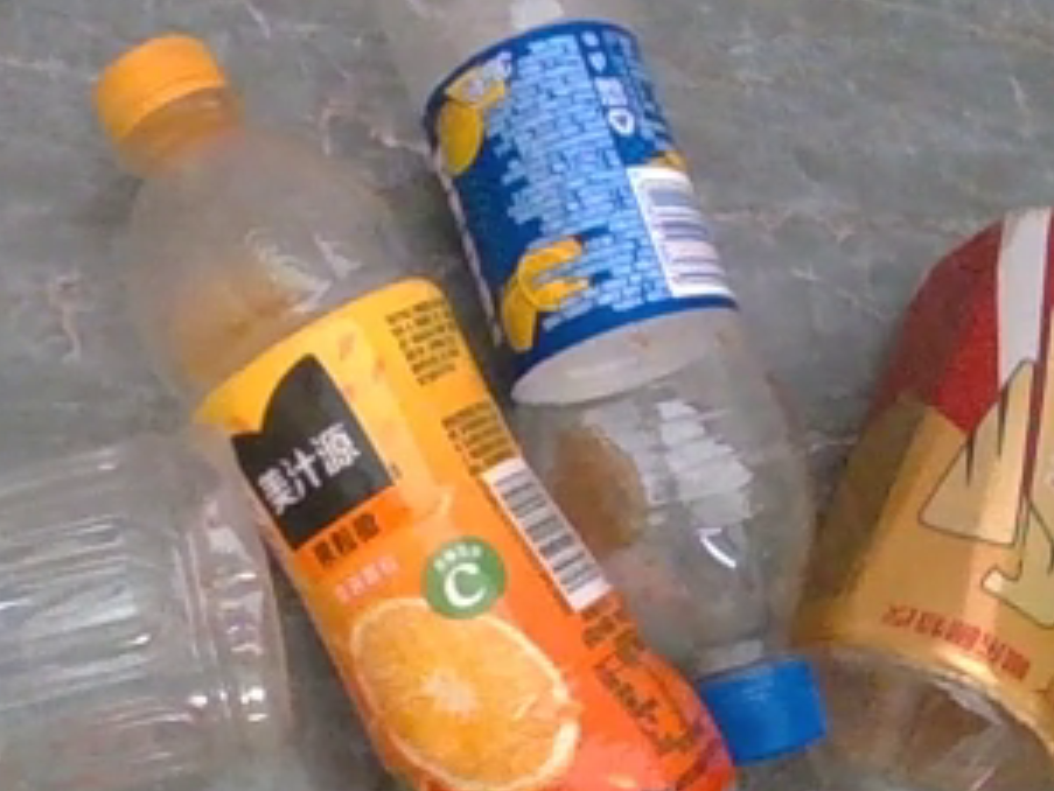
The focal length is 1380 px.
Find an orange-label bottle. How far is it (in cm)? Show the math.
Location: (551, 750)
Endpoints: (345, 678), (577, 533)
Apparent span = √((577 − 345)² + (678 − 533)²) = 274 px
Physical span ≈ 5.6 cm
Depth = focal length × physical span / apparent span = 1380 × 5.6 / 274 = 28.2 cm
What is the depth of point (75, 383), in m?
0.325
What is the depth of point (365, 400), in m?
0.277
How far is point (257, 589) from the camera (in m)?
0.239
